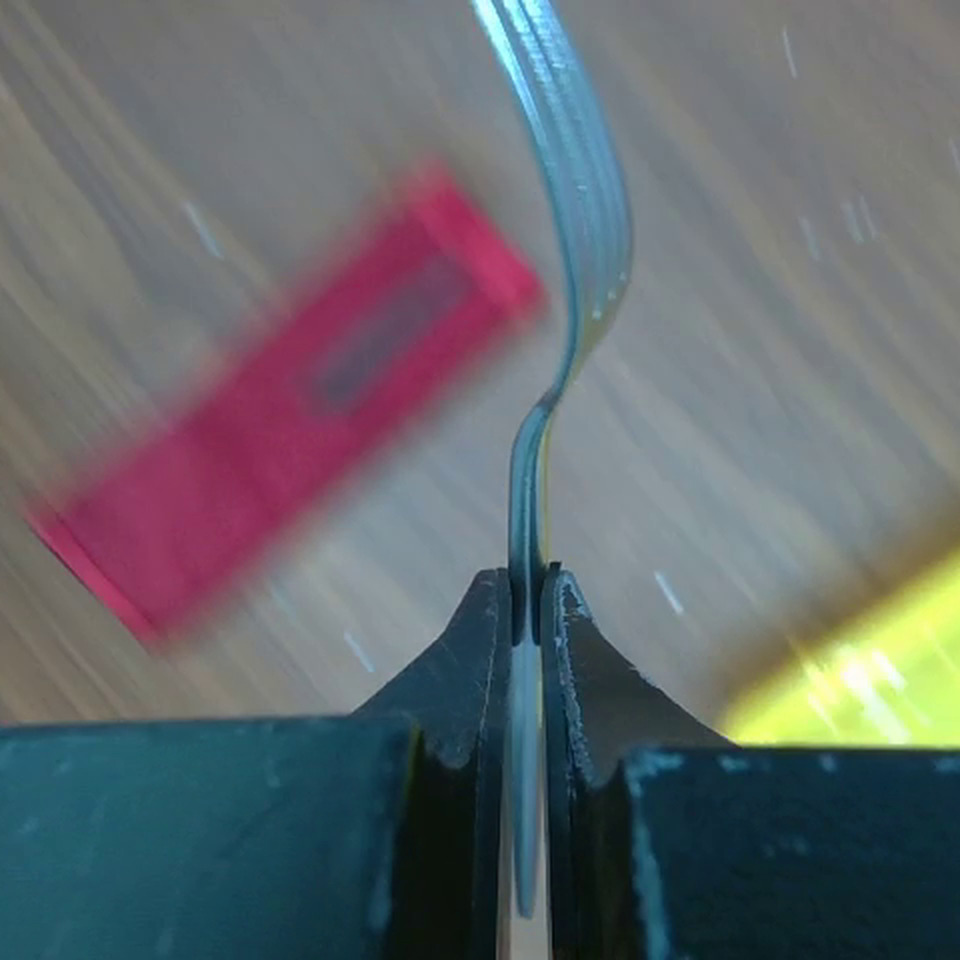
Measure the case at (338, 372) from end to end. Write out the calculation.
Real span ≈ 24.9 cm
Edge pixels: (89, 586), (501, 234)
Span in pixels = √((501 - 89)² + (586 - 234)²) = 542 px
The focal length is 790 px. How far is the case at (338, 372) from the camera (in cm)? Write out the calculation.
Distance = focal length · real span / span in pixels = 790 · 24.9 / 542 = 36.3 cm
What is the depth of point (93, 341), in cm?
37.4
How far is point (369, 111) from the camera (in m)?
0.37
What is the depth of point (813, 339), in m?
0.34
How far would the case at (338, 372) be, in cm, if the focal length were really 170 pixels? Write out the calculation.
Distance = focal length · real span / span in pixels = 170 · 24.9 / 542 = 7.8 cm
